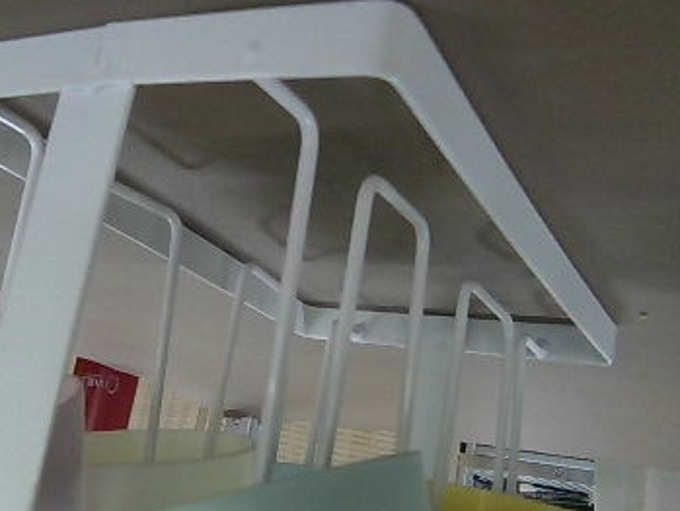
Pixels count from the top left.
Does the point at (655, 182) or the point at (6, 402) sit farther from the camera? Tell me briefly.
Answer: Farther: the point at (655, 182)
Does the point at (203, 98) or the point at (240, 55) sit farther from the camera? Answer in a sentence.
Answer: The point at (203, 98) is farther.
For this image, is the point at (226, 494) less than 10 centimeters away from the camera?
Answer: no
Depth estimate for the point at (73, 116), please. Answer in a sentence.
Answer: It's about 17.4 centimeters away.
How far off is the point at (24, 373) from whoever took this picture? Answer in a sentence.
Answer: Its depth is about 16.5 centimeters.
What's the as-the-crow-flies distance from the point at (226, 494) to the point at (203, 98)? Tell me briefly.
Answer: Just about 8.9 centimeters.
